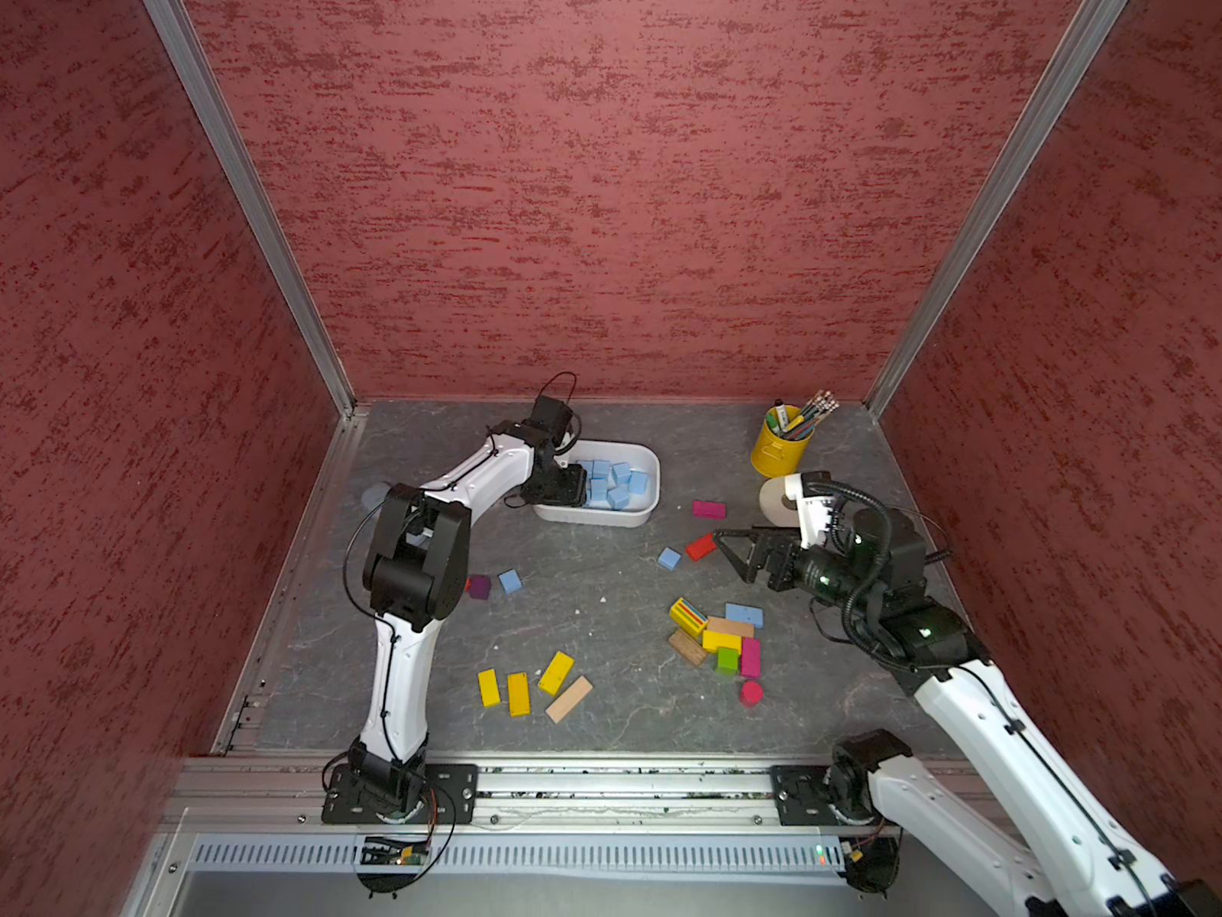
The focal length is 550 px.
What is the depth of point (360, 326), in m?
1.113
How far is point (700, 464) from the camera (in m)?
1.133
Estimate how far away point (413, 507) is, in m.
0.600
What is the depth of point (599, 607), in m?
0.933
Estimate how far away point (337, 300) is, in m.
1.068
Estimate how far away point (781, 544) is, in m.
0.641
